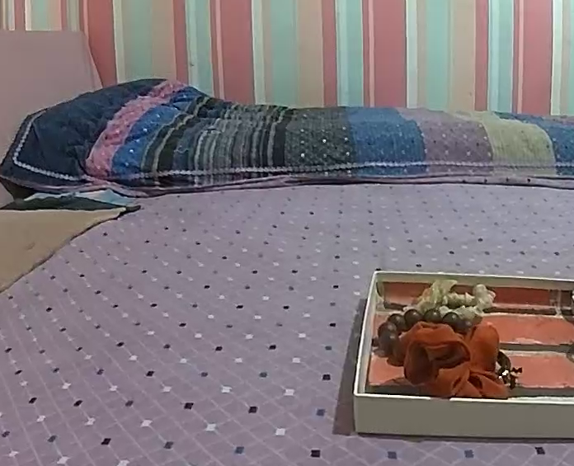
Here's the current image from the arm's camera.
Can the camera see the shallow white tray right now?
Yes
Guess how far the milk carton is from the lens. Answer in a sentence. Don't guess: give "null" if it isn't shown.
null
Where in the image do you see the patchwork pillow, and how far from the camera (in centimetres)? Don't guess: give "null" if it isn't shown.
<383, 143>, 118.9 cm
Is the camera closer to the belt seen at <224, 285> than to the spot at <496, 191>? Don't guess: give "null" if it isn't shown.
null
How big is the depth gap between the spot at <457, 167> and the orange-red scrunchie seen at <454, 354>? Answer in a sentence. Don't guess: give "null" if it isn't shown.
The spot at <457, 167> is 82.1 cm farther back.
